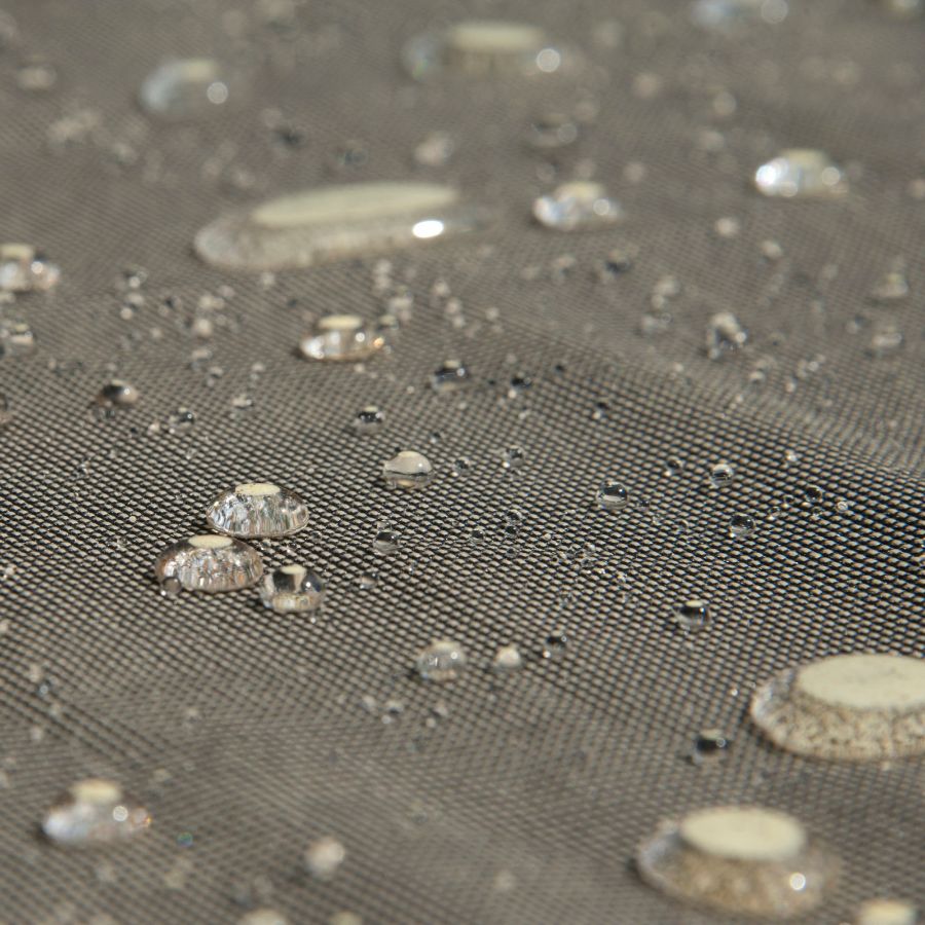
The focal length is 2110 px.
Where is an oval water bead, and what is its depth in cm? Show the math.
Position in the image: (335, 225)
Opposite edges: (193, 244), (483, 209)
Size in pixels = sqrt((483 - 193)^2 + (244 - 209)^2) = 292 px
True size ≈ 1.7 cm
Depth = focal length * true size / size in pixels = 2110 * 1.7 / 292 = 12.3 cm
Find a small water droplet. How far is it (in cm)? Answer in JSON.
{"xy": [94, 815], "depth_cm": 8.2}
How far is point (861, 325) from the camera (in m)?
0.114
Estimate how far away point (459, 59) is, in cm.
14.1
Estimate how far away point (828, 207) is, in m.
0.125
